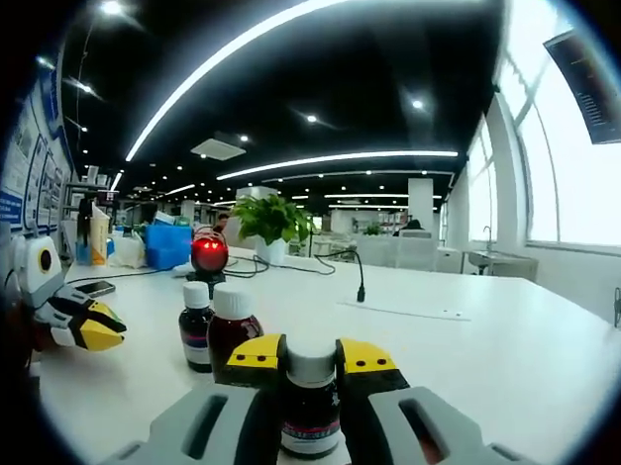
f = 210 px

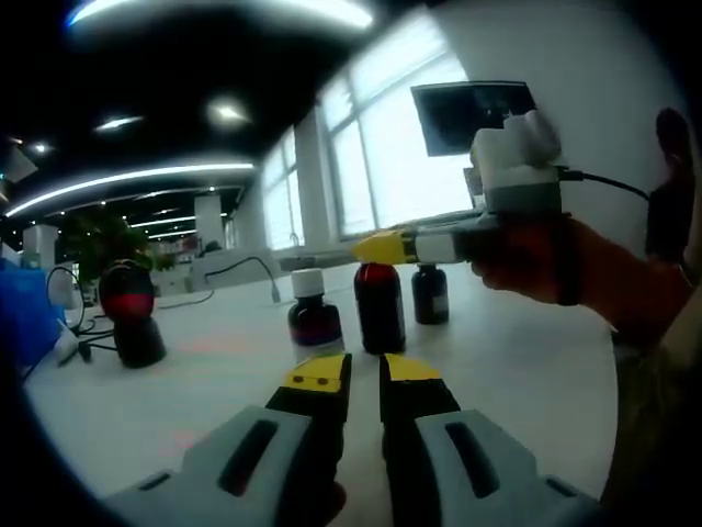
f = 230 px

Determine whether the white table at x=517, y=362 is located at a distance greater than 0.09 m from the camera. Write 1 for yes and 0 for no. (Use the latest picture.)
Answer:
1
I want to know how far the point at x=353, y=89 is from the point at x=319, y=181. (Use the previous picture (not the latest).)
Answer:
2.91 m.
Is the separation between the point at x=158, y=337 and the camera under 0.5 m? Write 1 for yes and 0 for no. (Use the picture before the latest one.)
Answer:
1
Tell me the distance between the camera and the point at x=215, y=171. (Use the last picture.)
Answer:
3.33 m.
